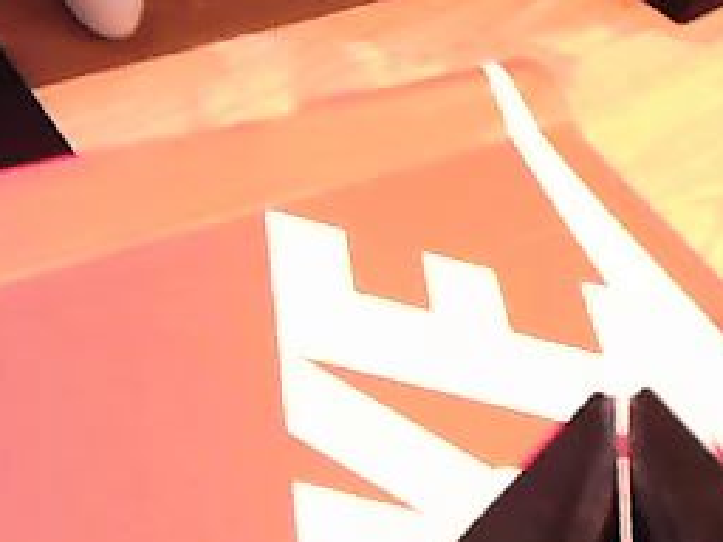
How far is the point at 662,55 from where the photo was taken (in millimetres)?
628

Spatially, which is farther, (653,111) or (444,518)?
(653,111)

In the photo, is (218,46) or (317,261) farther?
(218,46)

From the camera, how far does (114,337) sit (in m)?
0.323

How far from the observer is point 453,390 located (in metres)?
0.330

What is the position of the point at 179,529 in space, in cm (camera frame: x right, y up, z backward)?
(-3.8, -5.5, -29.3)

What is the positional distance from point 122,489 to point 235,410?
0.032 metres

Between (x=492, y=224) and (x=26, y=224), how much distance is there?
12.3 centimetres

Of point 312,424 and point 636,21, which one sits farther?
point 636,21

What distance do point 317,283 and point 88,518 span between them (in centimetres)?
8.4

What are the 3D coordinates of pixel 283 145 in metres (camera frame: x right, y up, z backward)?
(-0.022, 0.036, -0.373)

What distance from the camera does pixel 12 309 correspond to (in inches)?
12.74

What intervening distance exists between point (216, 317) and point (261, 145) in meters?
0.061

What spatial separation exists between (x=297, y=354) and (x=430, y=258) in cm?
5.0

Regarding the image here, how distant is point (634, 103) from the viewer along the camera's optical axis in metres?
0.596

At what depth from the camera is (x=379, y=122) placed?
0.385 metres

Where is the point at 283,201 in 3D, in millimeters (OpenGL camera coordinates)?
(-21, 19, -360)

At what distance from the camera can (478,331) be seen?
344 mm

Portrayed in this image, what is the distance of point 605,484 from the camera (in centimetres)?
10.9

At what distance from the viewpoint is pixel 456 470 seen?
0.316 meters
